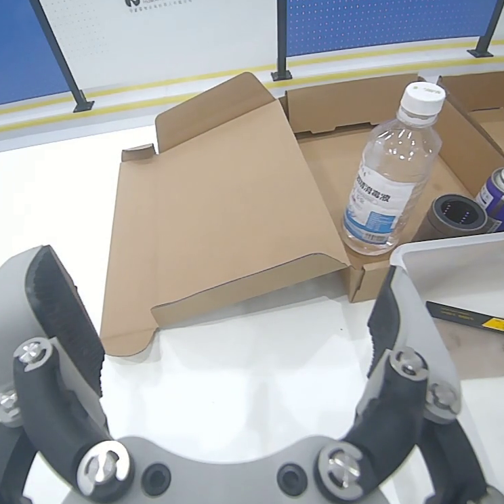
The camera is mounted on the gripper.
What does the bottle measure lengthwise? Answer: around 7.2 in
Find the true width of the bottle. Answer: 2.5 in or so.
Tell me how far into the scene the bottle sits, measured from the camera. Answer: 11.4 in, roughly.
